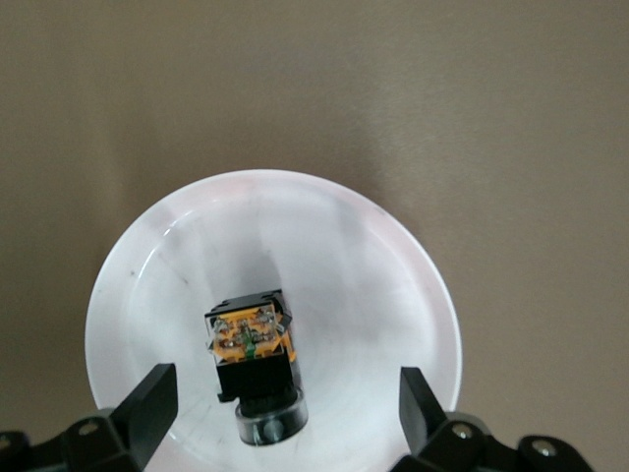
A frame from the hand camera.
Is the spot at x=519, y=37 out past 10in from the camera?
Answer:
Nope
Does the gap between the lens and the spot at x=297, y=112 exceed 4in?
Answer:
Yep
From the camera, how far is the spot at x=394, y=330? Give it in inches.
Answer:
Estimated at 7.5in.
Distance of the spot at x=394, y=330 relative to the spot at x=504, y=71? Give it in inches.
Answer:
Looks like 5.4in.
